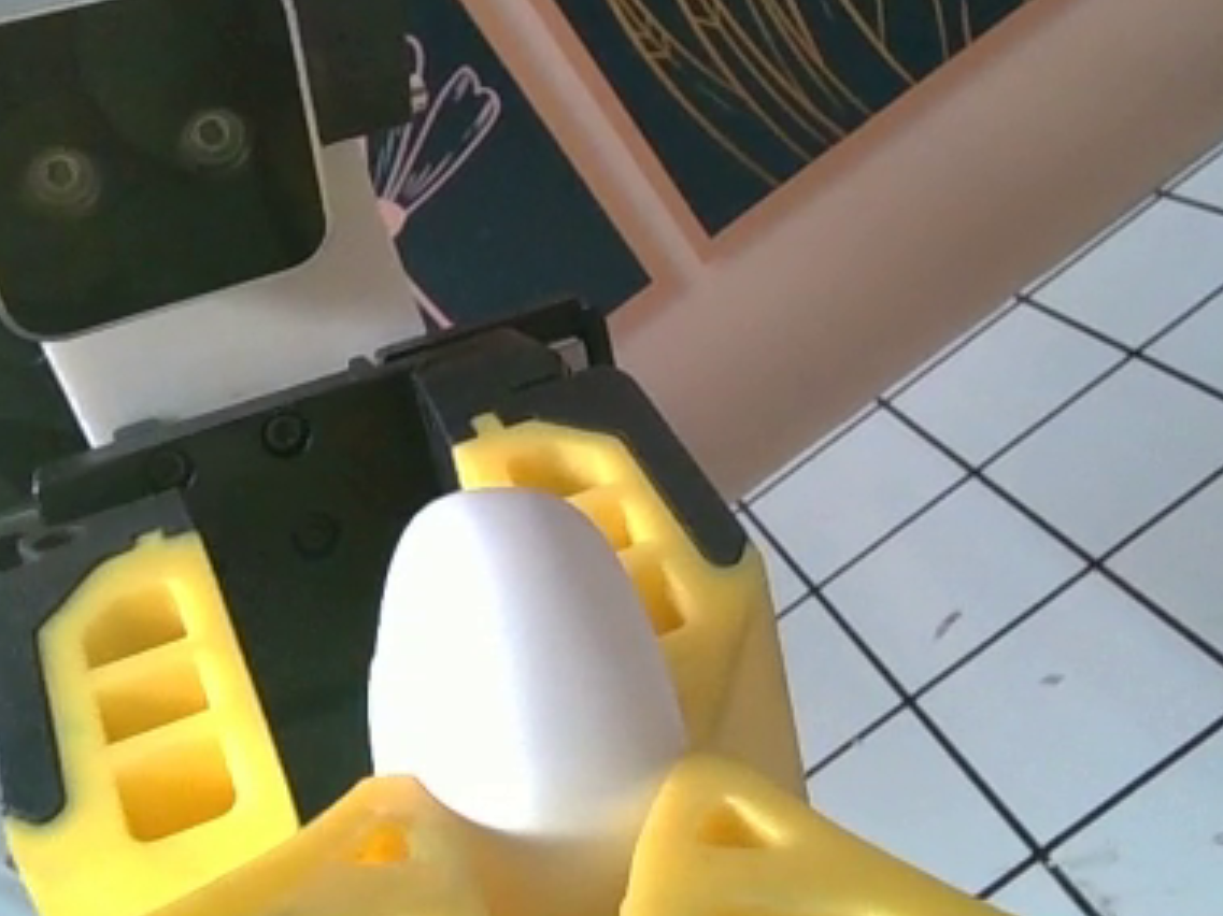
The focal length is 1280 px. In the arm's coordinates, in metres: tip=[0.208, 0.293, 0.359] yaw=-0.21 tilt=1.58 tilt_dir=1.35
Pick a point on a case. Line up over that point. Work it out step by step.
Case: pixel (514, 646)
Where the gripper would land: (556, 854)
Offset right in the picture ≈ 0.006 m (measured parallel to the ground, though from here the point appears left of the landing spot)
Offset up in the picture ≈ 0.005 m
Picture right, in the arm's axes = (cos(yaw), sin(yaw)) = (cos(-0.21), sin(-0.21)) = (0.978, -0.208)
Picture up, in the arm's axes = (-sin(yaw), cos(yaw)) = (0.208, 0.978)
Move = offset right · picture right + offset up · picture up = 0.006 · (0.978, -0.208) + 0.005 · (0.208, 0.978) = (0.007, 0.004) m
Goal = tip + move = (0.208, 0.293) + (0.007, 0.004) = (0.215, 0.297) m
Length of the move = √(0.007² + 0.004²) = 0.008 m
Lined up already (within 0.02 m)? 0.008 < 0.02, so yes
